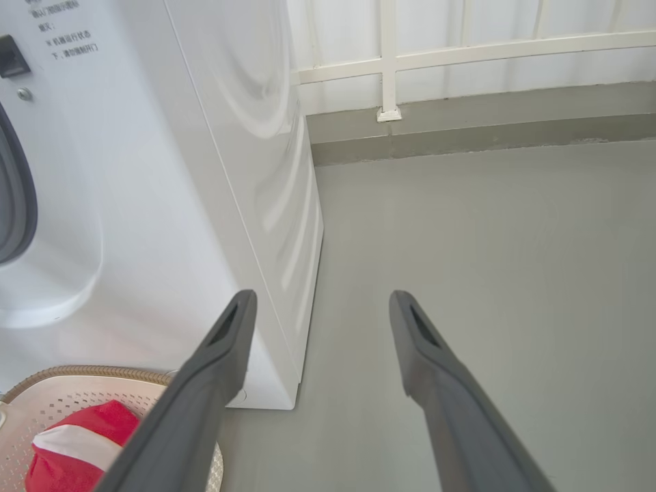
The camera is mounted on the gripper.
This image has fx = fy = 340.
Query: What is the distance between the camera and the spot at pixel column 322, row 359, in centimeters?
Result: 53.6
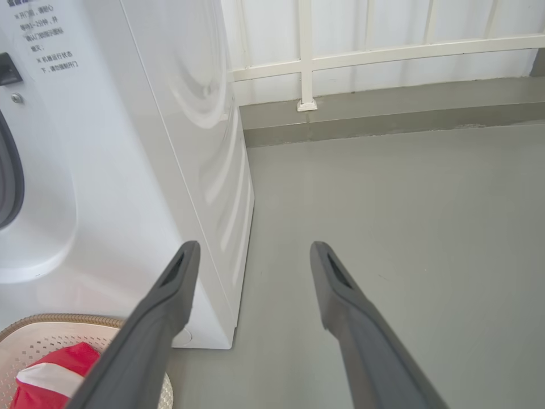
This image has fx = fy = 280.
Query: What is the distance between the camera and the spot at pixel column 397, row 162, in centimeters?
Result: 90.2
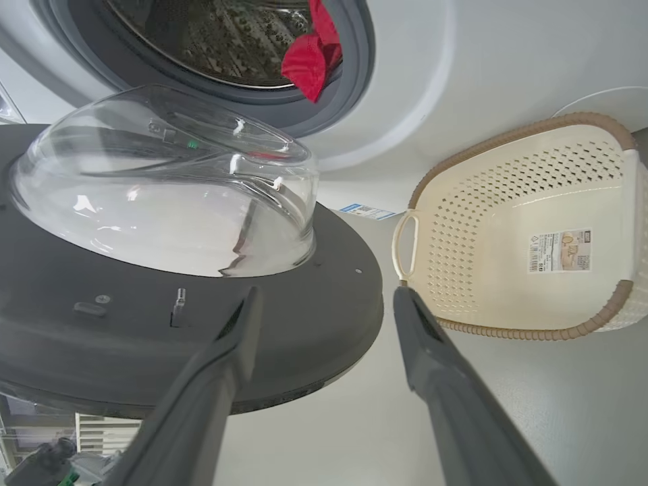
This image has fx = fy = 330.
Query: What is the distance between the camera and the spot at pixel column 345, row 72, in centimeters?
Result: 36.5
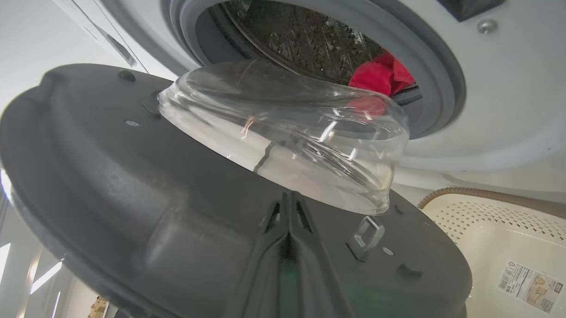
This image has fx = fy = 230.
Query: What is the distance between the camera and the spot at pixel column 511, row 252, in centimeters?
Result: 38.1
